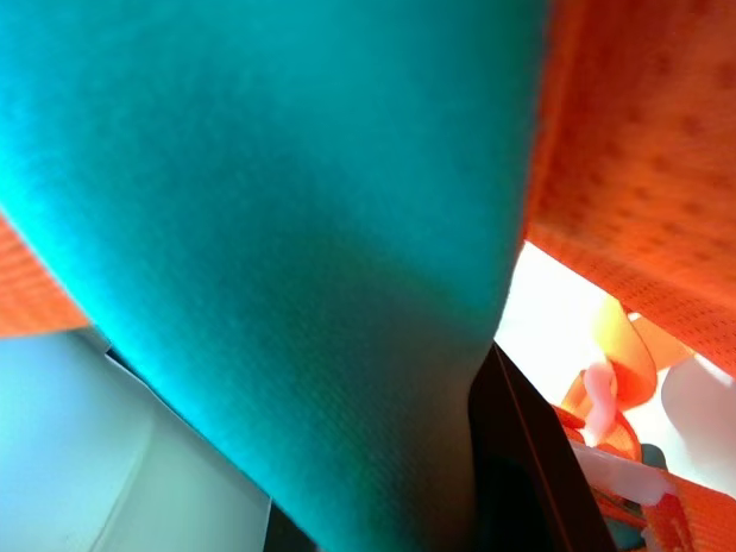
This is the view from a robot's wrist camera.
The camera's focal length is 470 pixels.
estimated depth of point x=503, y=396: 7 centimetres
point x=100, y=110 depth from viewpoint: 5 centimetres
point x=491, y=327 depth (from camera): 7 centimetres
